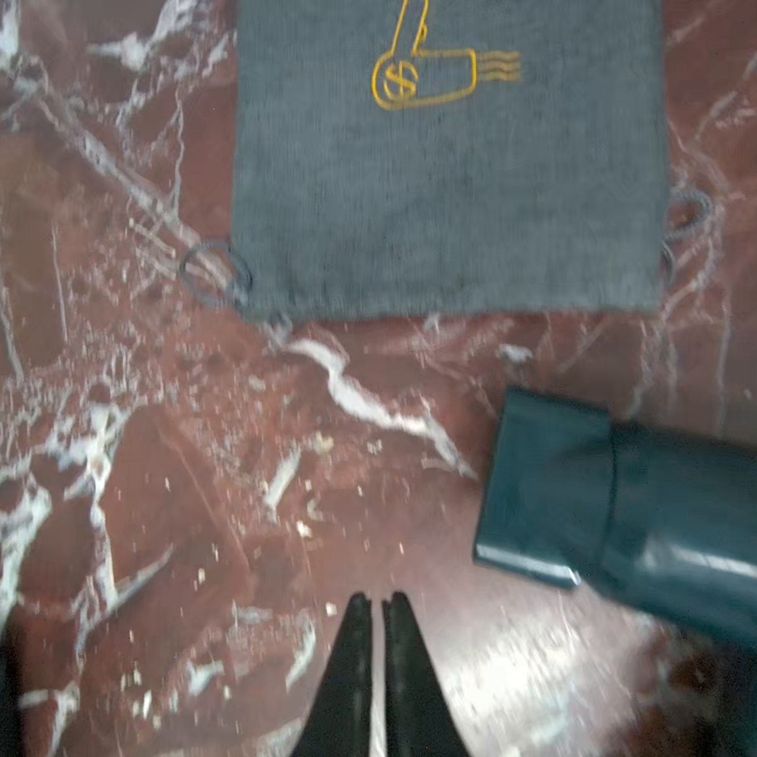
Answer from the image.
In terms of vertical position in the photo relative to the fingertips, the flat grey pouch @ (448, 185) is further up.
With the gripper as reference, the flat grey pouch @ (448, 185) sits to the right.
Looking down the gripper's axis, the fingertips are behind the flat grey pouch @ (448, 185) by 16.2 cm.
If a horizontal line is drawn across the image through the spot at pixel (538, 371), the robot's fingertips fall below it.
